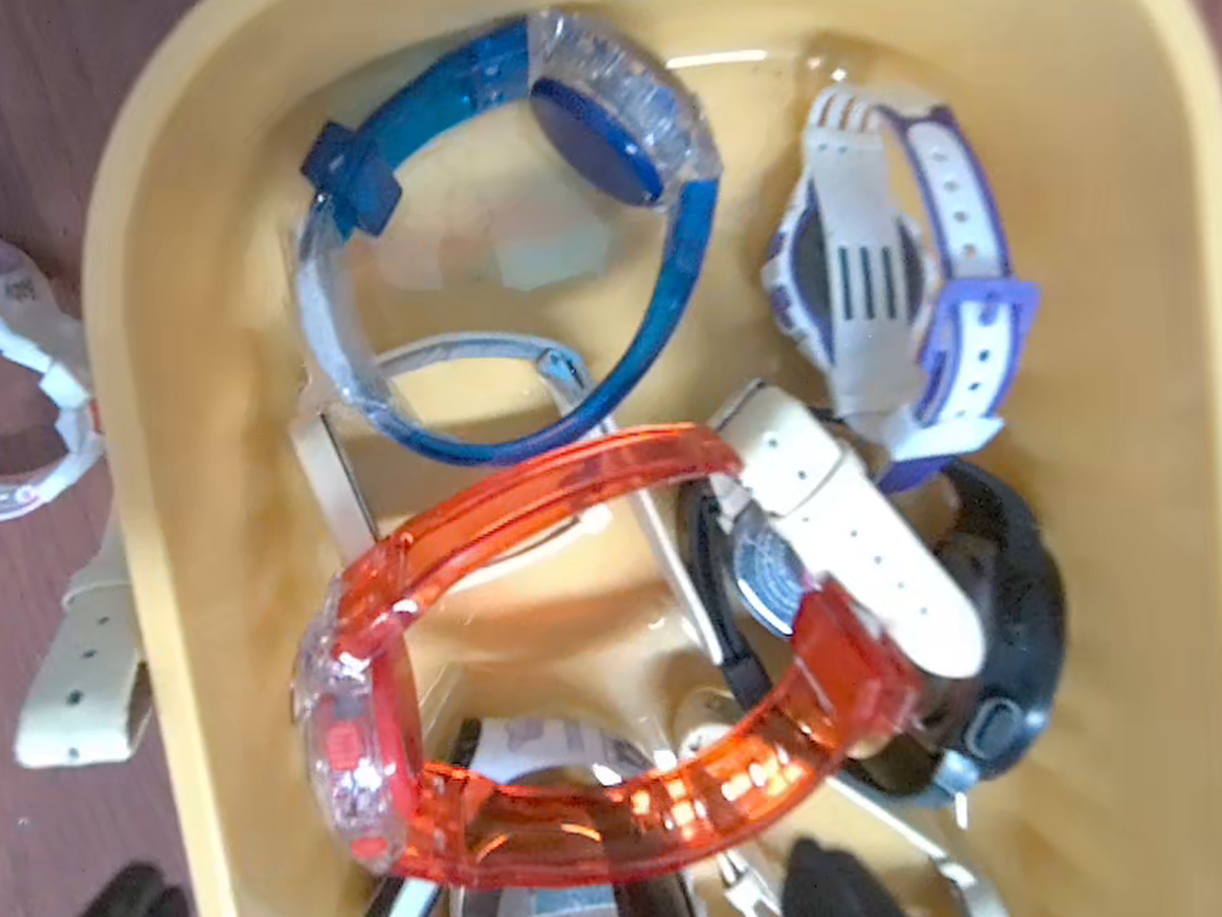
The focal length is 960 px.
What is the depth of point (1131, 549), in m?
0.168
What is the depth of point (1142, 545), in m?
0.165
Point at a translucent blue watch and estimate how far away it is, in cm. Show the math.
Location: (616, 115)
Endpoints: (315, 363), (708, 128)
Span in the image = √((708 - 315)² + (363 - 128)²) = 458 px
Physical span ≈ 7.8 cm
Distance from the camera = focal length · physical span / span in the image = 960 · 7.8 / 458 = 16.3 cm
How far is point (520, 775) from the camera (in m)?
0.192
